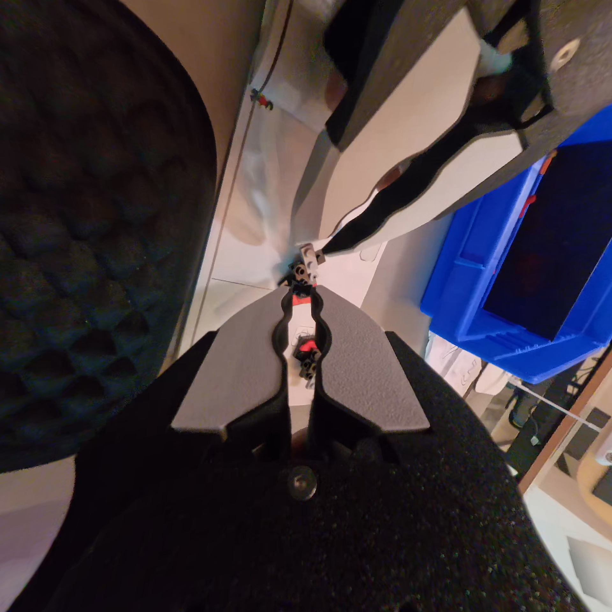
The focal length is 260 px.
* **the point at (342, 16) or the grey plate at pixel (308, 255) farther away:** grey plate at pixel (308, 255)
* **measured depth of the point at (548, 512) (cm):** 321
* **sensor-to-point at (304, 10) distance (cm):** 10
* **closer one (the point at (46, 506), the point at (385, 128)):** point at (385, 128)
